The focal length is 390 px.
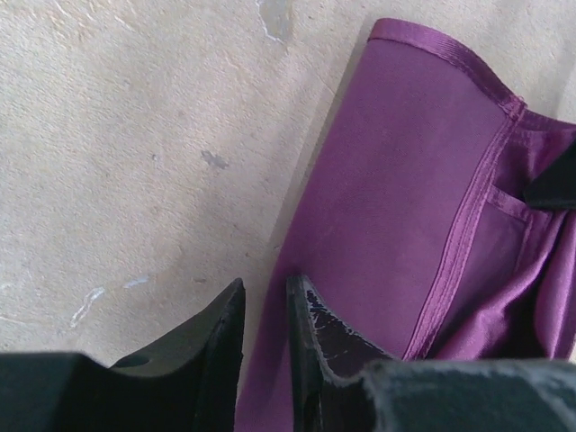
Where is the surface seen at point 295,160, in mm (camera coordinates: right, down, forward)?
(3, -22, 155)

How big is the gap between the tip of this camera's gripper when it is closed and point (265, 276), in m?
0.009

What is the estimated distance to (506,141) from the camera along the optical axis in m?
0.18

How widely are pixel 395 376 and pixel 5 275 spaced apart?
5.64 inches

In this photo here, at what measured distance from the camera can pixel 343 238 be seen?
0.16 metres

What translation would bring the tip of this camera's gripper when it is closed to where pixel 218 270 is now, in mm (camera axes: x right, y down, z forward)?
(-21, -5, 3)

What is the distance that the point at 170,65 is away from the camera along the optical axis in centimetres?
13.9

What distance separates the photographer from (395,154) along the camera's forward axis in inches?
6.45

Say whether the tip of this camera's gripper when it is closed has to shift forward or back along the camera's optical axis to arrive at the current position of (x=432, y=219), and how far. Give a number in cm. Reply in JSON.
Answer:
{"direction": "forward", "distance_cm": 2.2}

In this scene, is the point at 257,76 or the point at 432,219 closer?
the point at 257,76

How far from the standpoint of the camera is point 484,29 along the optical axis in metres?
0.17

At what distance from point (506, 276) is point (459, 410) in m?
0.17

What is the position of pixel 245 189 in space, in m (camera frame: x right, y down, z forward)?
(-0.017, -0.010, 0.151)

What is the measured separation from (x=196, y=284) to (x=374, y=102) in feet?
0.34

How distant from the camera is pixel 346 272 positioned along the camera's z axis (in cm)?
16.3

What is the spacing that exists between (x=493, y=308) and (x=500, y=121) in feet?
0.28

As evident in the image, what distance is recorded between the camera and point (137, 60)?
13.5 cm

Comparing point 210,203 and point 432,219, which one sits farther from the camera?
point 432,219

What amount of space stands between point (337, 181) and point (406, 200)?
3.3cm

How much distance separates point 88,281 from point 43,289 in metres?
0.01

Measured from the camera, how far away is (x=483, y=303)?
176 mm

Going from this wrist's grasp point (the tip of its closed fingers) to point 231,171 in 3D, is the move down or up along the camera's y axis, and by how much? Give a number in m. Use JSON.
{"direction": "up", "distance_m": 0.043}

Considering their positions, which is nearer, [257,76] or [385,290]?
[257,76]

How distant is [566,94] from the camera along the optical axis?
19.2cm

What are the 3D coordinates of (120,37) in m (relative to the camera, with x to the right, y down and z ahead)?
(-0.058, -0.061, 0.133)
